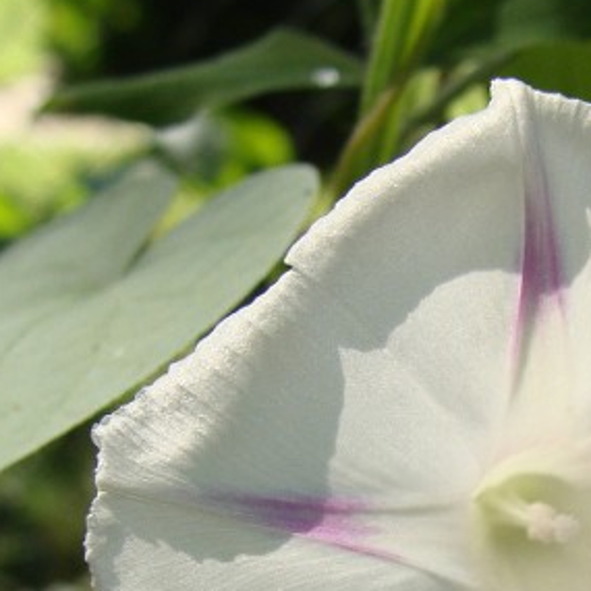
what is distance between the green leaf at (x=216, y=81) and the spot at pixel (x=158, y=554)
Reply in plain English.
That's roughly 71 millimetres.
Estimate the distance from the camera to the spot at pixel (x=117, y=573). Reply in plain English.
The depth is 180 millimetres.
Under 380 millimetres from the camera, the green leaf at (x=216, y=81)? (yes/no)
yes
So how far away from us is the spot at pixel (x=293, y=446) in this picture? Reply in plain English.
Maybe 181 millimetres.
